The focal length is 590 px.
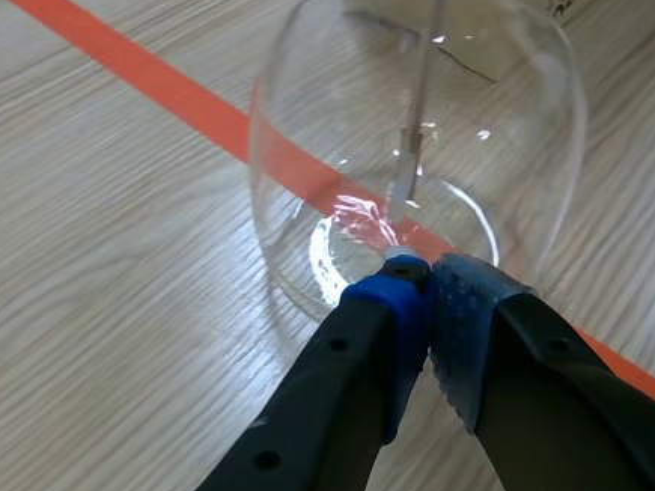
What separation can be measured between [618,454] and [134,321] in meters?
0.157

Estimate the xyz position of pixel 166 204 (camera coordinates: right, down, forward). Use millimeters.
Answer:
(-57, -15, 220)

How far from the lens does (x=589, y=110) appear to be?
0.254 m

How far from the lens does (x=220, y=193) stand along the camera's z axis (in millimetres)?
223

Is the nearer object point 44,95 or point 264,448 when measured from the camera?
point 264,448

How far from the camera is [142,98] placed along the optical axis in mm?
256

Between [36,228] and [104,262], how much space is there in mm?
30

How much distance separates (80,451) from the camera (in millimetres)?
168

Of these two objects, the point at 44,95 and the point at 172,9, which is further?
the point at 172,9

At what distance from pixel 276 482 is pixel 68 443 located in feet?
0.419

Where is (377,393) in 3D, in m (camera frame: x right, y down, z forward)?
(0.008, 0.024, 0.096)

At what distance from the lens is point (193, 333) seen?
0.619 ft

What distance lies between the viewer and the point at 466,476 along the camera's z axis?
161 mm

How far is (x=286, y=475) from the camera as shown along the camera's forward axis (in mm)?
65

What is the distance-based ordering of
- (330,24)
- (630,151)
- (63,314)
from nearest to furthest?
(330,24)
(63,314)
(630,151)

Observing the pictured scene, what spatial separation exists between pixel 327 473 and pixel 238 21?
0.262 m

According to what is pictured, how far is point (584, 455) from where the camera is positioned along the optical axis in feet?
0.240

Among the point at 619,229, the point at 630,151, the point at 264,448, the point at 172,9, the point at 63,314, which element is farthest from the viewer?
the point at 172,9

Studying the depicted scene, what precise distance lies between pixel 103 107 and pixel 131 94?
1.3 cm

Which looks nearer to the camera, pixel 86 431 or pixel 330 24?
pixel 330 24

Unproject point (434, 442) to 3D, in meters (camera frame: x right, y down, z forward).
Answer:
(0.031, 0.057, 0.167)

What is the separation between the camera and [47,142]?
0.787 ft

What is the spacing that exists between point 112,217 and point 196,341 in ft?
0.199
